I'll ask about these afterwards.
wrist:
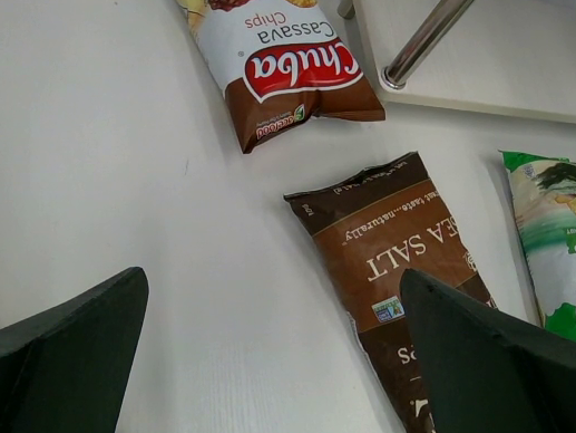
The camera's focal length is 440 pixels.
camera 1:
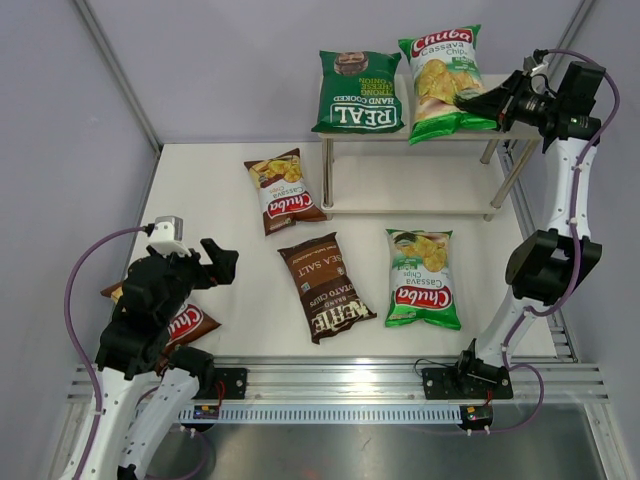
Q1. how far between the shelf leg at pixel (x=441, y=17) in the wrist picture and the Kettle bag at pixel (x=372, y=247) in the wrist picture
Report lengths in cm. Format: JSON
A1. {"estimate_cm": 21.4}

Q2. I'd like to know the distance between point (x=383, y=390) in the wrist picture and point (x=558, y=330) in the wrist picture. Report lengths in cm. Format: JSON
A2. {"estimate_cm": 20.8}

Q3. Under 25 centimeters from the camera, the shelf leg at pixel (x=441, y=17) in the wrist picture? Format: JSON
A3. {"estimate": false}

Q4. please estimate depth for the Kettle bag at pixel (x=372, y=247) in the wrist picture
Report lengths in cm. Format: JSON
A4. {"estimate_cm": 38.6}

